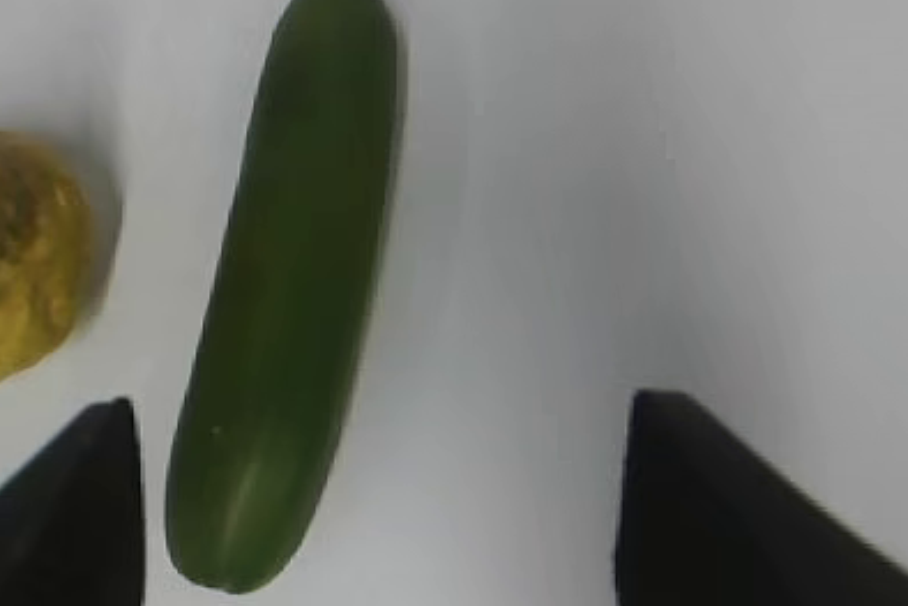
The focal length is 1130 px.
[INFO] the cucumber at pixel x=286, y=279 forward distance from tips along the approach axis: 6.6 in
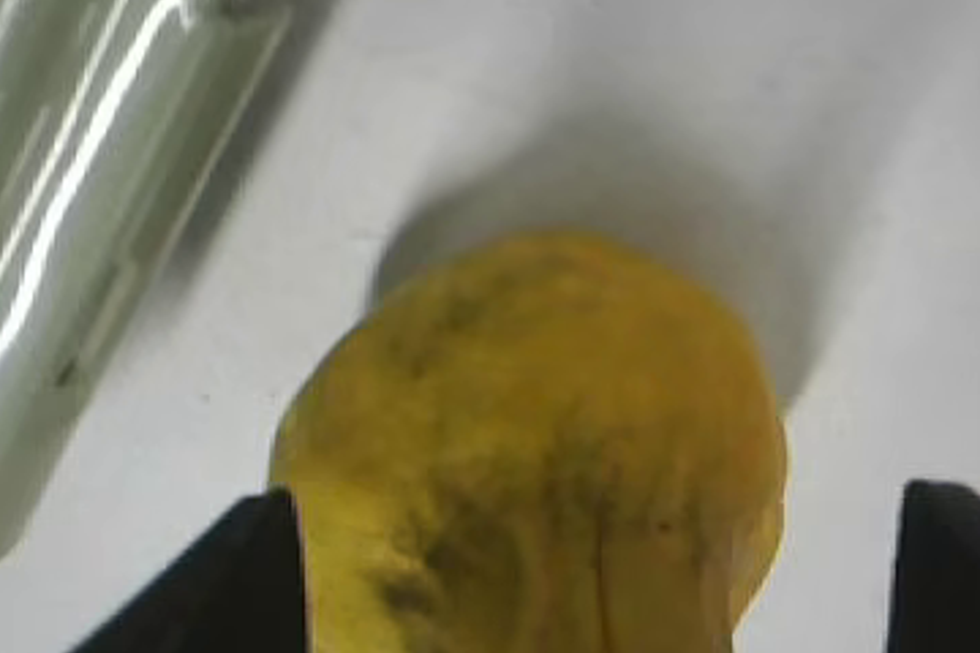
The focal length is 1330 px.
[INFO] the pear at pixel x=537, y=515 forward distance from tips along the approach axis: 1.0 in
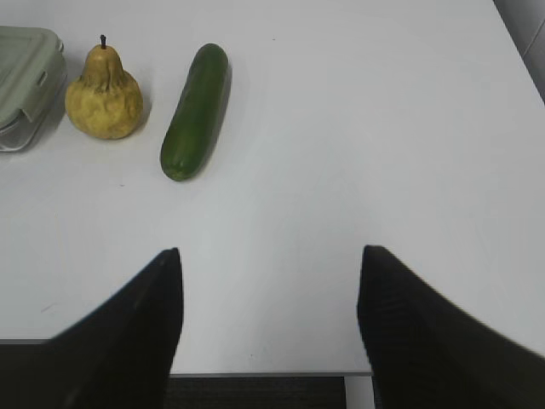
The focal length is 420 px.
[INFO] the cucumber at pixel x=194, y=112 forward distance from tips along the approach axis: 11.8 in
